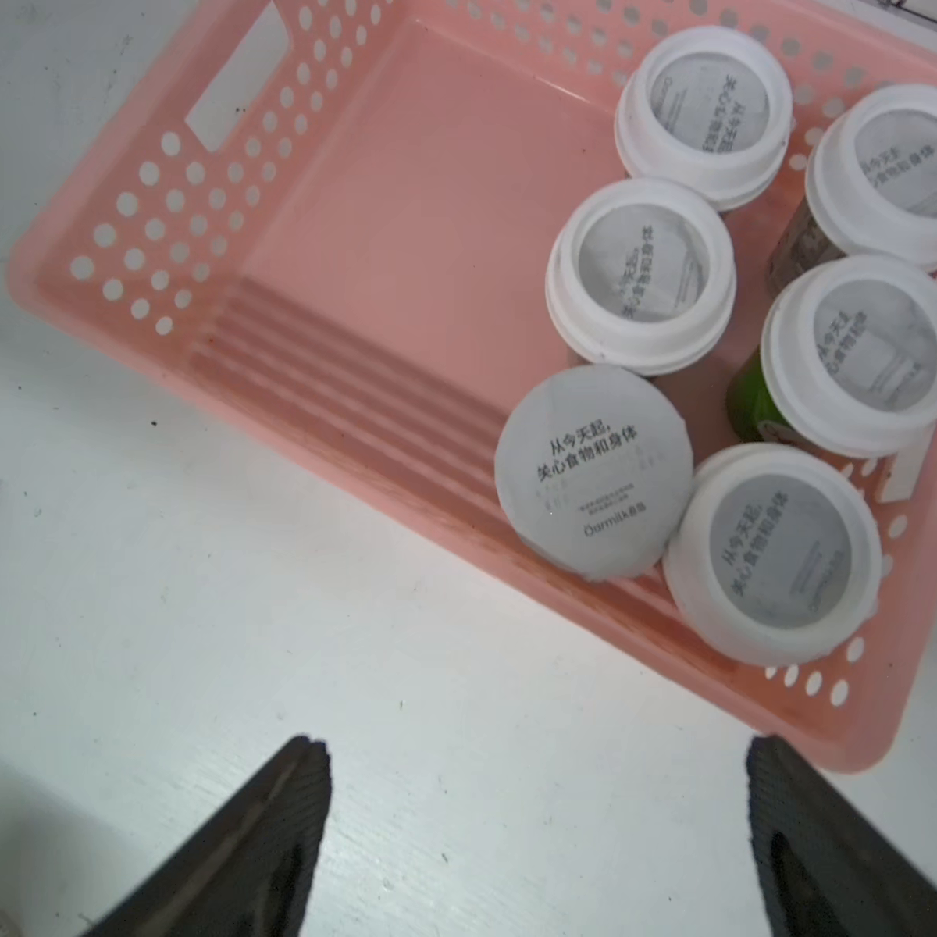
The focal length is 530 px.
Input: The basket at column 310, row 268: lateral and vertical shift needed to align the TCP? I need it in m. Answer in JSON. Use signs: + is right and up.
Output: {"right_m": -0.117, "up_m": 0.051}
Input: For alignment with the small round white-lidded yogurt cup at column 705, row 102, would you move the gripper left or right? Answer in JSON.
Output: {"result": "right"}
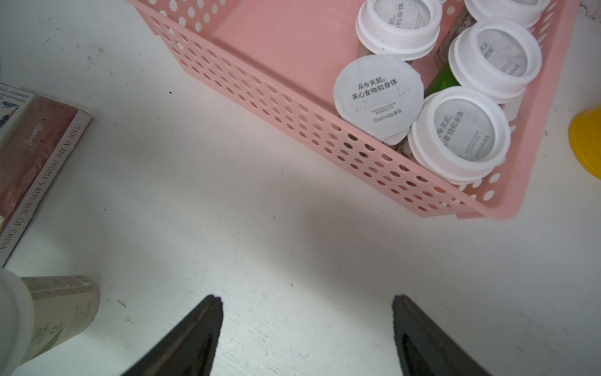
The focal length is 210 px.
Input: The basket at column 270, row 51: lateral and vertical shift needed to align the TCP? I need it in m. Answer in JSON. Use signs: + is right and up.
Output: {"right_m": -0.041, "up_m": 0.111}
Input: For alignment with the small round white-lidded yogurt cup at column 378, row 86, would you move the gripper left or right? Answer in JSON.
Output: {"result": "right"}
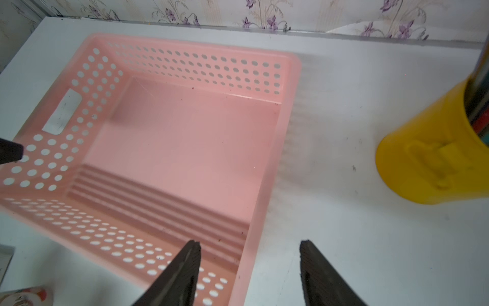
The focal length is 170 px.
Input: The yellow pencil cup at column 432, row 157: lateral and vertical shift needed to align the TCP? I need it in m. Answer in JSON. Count right and up as positive.
Output: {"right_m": 0.156, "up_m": 0.020}
Input: For alignment with the pink basket at column 151, row 135, would you move the gripper left or right? Answer in JSON.
Output: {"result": "left"}
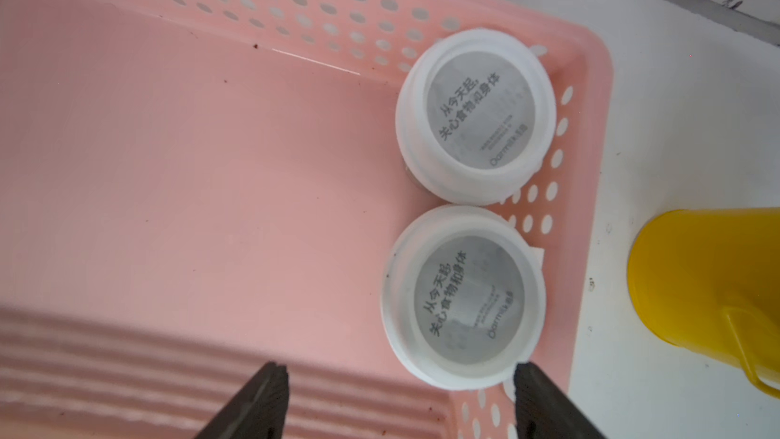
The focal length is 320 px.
Input: The pink basket at column 178, row 197: lateral and vertical shift needed to align the TCP? I need it in m. Answer in JSON. Positive means right and up.
Output: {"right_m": -0.132, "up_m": 0.002}
Input: For alignment with the yellow metal cup at column 737, row 278, would you move the gripper left or right? Answer in JSON.
Output: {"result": "right"}
